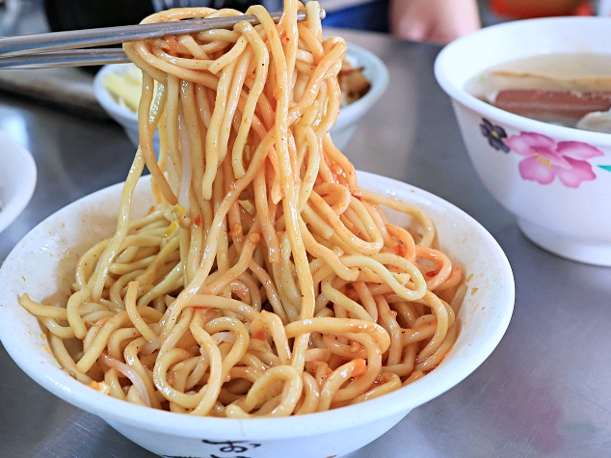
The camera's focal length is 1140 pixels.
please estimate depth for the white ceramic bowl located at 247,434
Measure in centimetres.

31.7 centimeters or so.

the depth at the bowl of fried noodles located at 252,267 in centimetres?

Somewhere near 39.0 centimeters.

